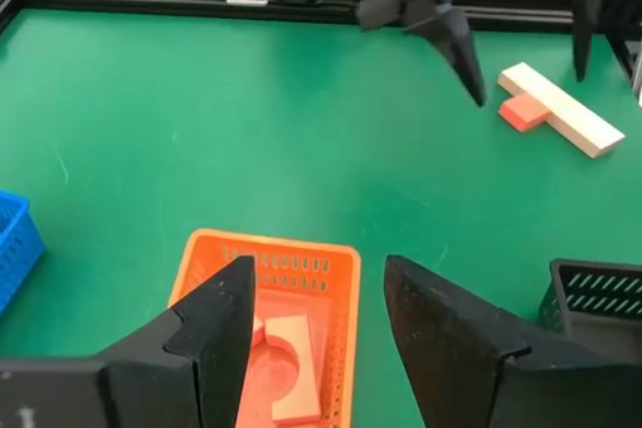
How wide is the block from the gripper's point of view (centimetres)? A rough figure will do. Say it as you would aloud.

Four centimetres

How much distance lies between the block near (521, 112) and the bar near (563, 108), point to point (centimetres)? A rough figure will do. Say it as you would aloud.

Four centimetres

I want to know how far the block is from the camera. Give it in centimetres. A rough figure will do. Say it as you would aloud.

Thirty-eight centimetres

